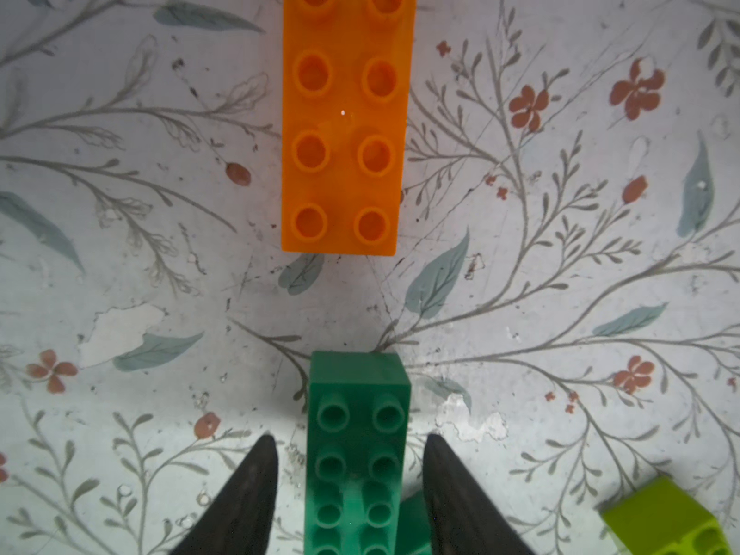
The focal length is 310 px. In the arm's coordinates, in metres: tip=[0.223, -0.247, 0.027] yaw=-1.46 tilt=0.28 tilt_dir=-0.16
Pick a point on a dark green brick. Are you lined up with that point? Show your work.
Dark green brick: at (357, 457)
Spot straight below the gripper: (355, 450)
Error right in the image ≈ 0.001 m
Error up in the image ≈ -0.001 m
Image right, in the arm's axes = (cos(yaw), sin(yaw)) = (cos(-1.46), sin(-1.46)) = (0.111, -0.994)
Image up, in the arm's axes = (-sin(yaw), cos(yaw)) = (0.994, 0.111)
Move = error right · image right + error up · image up = 0.001 · (0.111, -0.994) + (-0.001) · (0.994, 0.111) = (-0.001, -0.001) m
New position = tip + move = (0.223, -0.247) + (-0.001, -0.001) = (0.222, -0.248) m
Distance to move = √((-0.001)² + (-0.001)²) = 0.001 m
Lined up (within 0.02 m)? 0.001 < 0.02, so yes
